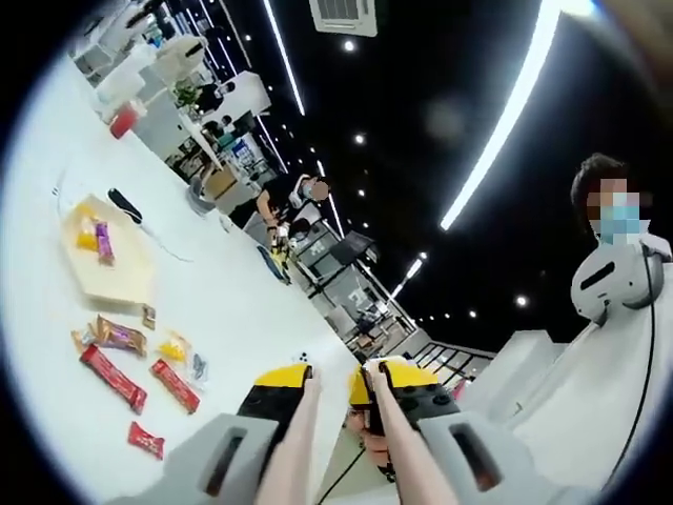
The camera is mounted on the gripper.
Which lies at the greater depth: the point at <230, 201> or the point at <211, 337>? -> The point at <230, 201>.
Need the farther of the point at <170, 271> and the point at <454, 377> from the camera. -> The point at <454, 377>.
Quick sanity check: the point at <364, 283> more than 10 m out from the camera? Answer yes or no. -> No.
Estimate depth: the point at <289, 352>. Roughly is fine. -> Approx. 0.7 m.
If you measured straight from the point at <249, 219> to the point at <364, 283> with a ruler, what would you get? Roughly is fine. -> Approx. 5.2 m.
distance from the point at <289, 352> to the point at <454, 377>? Roughly is fine. -> Approx. 4.8 m.
Next, the distance between the point at <230, 201> and the point at <170, 271>. Roughly is fine. -> Approx. 4.5 m.
How far away from the viewer does the point at <249, 219> sit? Roughly is fine. -> Approx. 1.5 m.
